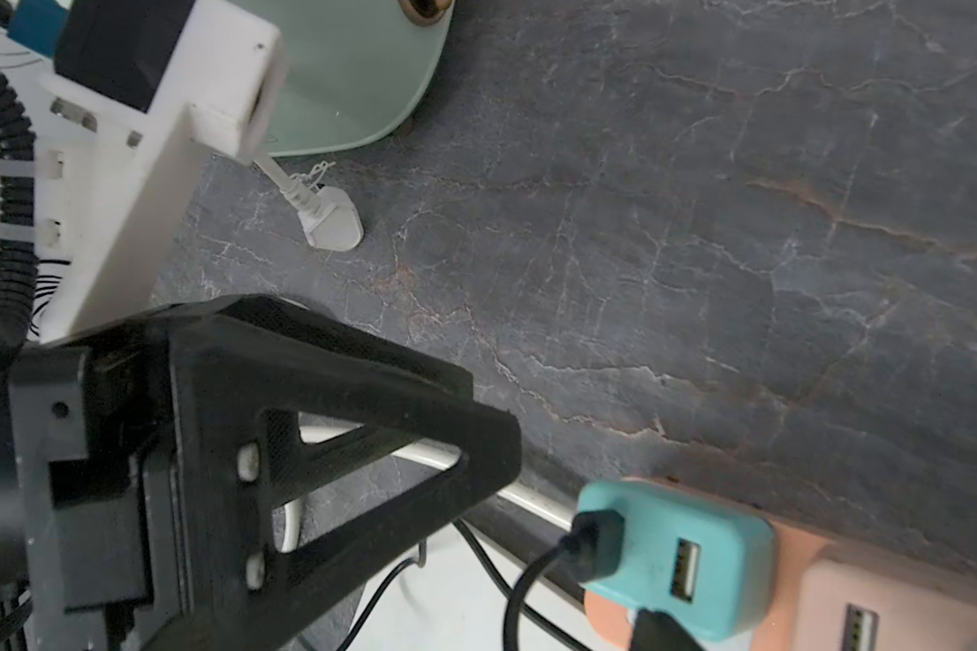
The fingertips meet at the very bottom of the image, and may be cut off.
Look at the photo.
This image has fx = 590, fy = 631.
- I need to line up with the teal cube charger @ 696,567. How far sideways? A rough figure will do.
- Something like 6 cm right.
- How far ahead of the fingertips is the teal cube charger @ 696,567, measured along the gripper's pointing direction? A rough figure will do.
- Around 3 cm forward.
